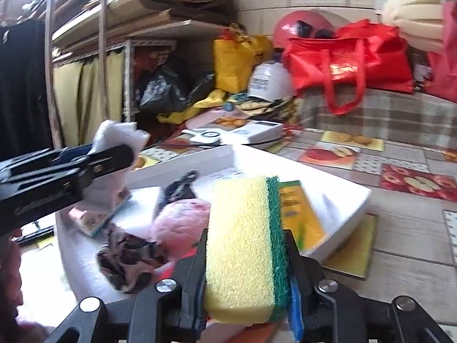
Q1. Does the white tray near [338, 200] have to move left or right to be centred horizontally in the picture?
a: right
b: left
A1. b

Q2. Is the sponge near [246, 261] less than 10 mm wide?
a: Yes
b: No
A2. b

Q3. To get to the sponge, which way along the depth axis does the white tray near [338, 200] move, closer to the camera or farther from it?
a: farther
b: closer
A3. b

Q4. With the sponge as reference, select right or left: where is the white tray near [338, 200] in the image?
a: right
b: left
A4. a

